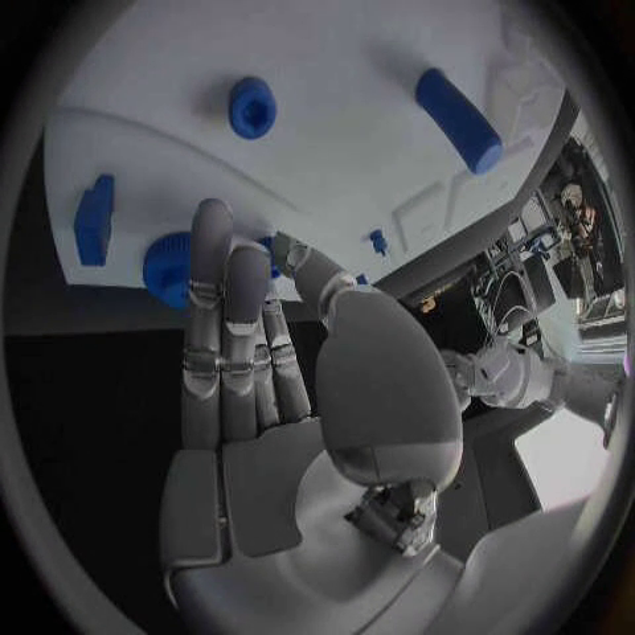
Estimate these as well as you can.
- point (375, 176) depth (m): 0.099
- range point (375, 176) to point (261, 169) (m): 0.074
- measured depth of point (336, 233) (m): 0.147
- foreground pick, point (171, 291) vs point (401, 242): point (171, 291)
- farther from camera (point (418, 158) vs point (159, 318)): point (159, 318)
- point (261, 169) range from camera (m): 0.069
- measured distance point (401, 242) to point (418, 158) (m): 0.119
